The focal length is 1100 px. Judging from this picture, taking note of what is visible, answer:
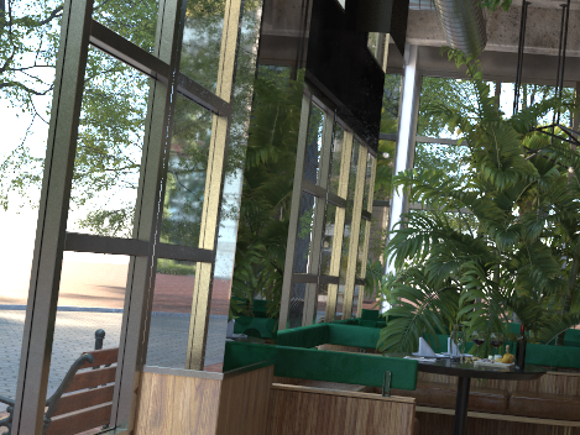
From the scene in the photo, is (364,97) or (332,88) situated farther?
(364,97)

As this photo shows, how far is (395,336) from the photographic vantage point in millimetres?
8636

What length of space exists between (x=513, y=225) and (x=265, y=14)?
4.21m

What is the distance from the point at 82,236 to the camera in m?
4.39

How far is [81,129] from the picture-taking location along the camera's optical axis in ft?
14.5

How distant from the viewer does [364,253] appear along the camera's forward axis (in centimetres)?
901

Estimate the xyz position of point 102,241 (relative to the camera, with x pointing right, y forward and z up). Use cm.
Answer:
(-75, 458, -10)

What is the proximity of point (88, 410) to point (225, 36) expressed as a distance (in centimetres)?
178

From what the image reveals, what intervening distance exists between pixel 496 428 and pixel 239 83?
178 inches

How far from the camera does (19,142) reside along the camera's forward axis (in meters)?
3.94

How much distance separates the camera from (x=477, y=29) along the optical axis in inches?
390

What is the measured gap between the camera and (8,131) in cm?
386

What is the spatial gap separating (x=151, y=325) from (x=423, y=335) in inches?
157

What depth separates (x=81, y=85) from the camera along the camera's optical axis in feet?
13.9

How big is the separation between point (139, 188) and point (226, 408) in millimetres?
1097

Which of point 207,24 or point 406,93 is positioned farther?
point 406,93

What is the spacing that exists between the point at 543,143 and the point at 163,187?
336 inches

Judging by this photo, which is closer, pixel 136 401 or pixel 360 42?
pixel 136 401

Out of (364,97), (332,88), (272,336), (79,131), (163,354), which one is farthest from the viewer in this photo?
(364,97)

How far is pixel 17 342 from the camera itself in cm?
409

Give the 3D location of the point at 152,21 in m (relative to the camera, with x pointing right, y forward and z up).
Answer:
(-0.61, 5.06, 0.88)

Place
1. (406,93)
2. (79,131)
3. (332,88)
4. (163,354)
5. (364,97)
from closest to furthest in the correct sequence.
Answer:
(79,131) < (163,354) < (332,88) < (364,97) < (406,93)

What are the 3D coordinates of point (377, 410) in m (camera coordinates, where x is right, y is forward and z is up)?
(0.48, 5.92, -1.04)
